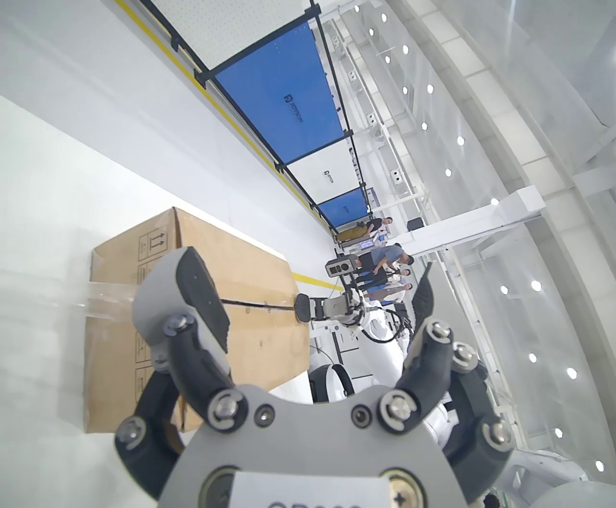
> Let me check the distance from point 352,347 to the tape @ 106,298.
About 10.5 ft
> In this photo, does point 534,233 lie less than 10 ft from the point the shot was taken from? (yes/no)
No
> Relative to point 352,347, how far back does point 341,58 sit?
About 8.4 ft
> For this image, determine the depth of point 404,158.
About 21.4 ft
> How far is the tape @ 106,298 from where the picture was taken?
About 0.9 ft
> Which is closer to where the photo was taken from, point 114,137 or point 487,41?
Point 114,137
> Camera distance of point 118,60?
About 3.9 ft
